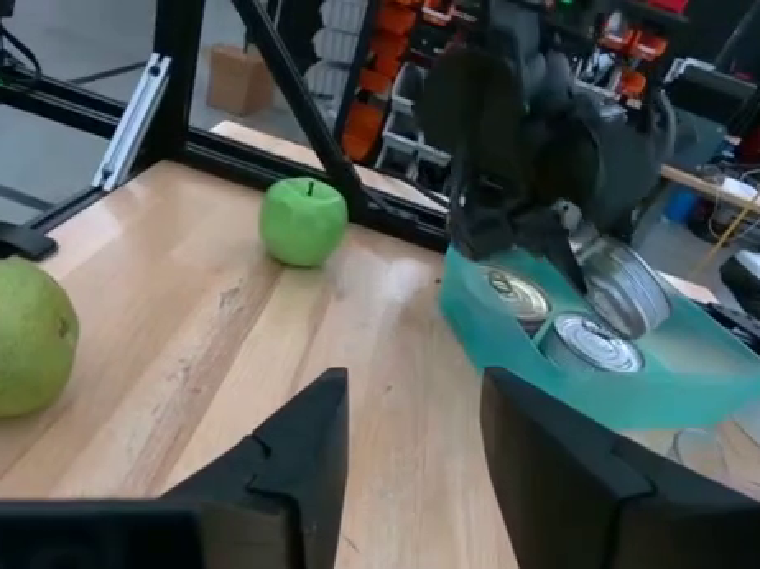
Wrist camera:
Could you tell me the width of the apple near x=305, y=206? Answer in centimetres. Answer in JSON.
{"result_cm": 7.5}
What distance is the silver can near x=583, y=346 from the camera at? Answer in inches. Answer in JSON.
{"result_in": 17.5}
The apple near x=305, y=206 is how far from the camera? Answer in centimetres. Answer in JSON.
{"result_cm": 45.5}
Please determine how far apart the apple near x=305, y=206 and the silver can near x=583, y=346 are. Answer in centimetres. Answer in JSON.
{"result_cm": 26.1}
